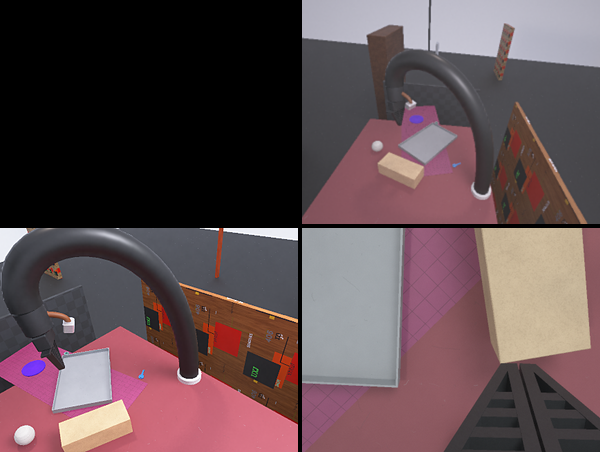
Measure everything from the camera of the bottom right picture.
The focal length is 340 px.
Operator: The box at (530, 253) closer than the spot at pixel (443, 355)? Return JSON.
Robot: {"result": true}
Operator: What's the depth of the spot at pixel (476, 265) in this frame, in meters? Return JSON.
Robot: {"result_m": 0.339}
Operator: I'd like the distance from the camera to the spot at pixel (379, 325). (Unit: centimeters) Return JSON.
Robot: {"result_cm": 35.2}
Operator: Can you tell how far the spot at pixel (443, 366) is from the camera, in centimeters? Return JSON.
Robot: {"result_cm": 37.0}
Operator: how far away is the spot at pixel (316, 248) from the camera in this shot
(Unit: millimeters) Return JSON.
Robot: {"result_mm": 329}
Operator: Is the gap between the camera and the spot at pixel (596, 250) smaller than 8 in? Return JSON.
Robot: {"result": false}
